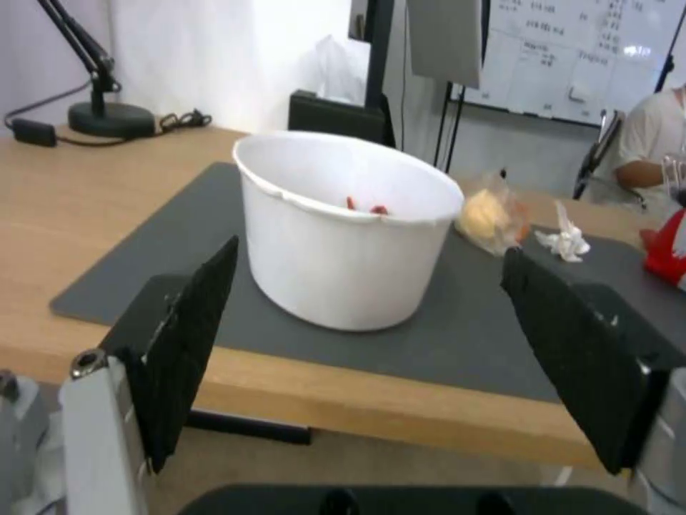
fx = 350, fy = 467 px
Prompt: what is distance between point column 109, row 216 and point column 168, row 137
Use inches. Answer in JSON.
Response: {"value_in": 13}

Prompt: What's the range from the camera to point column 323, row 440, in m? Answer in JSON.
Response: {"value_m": 1.28}

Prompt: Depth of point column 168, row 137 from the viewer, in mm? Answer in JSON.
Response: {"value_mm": 690}

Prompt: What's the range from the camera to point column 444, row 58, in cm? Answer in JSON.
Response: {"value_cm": 189}

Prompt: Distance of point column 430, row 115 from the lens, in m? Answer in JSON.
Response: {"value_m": 3.04}

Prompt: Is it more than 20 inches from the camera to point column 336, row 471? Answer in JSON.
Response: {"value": true}

